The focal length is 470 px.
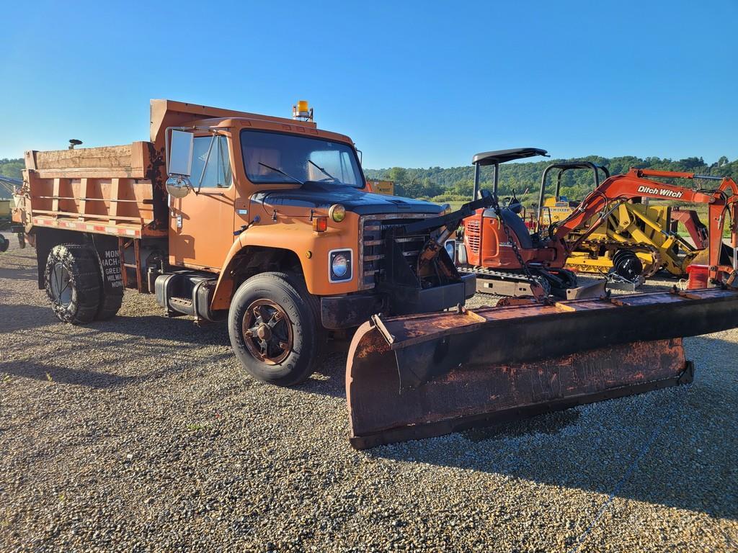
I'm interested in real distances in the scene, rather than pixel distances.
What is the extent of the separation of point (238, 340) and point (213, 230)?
4.27 feet

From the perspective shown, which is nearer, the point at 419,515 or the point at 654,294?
the point at 419,515

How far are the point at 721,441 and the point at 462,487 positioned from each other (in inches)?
79.6

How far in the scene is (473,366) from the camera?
326 centimetres

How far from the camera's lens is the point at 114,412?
12.6 ft

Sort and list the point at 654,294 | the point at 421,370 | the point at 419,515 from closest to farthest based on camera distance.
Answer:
the point at 419,515 < the point at 421,370 < the point at 654,294

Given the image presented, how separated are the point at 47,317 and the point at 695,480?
315 inches

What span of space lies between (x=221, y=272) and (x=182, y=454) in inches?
77.7

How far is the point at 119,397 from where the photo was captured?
13.6ft

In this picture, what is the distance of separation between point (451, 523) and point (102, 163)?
614cm

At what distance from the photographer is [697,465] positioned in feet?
10.1

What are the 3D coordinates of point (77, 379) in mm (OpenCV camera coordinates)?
(-2802, 994, 4555)

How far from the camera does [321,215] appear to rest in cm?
410

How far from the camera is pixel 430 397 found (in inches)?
138

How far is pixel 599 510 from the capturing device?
8.66 ft

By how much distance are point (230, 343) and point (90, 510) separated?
3.21 meters

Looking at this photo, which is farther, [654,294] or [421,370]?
[654,294]

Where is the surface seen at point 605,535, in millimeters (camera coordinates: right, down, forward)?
(1226, 1341, 2453)

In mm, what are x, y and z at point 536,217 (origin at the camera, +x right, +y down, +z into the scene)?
(4086, -1450, 11555)

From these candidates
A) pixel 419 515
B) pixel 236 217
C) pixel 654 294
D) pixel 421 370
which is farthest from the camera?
pixel 236 217

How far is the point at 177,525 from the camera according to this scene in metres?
2.49

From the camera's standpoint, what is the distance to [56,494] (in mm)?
2762

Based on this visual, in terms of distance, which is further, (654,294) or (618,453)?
(654,294)
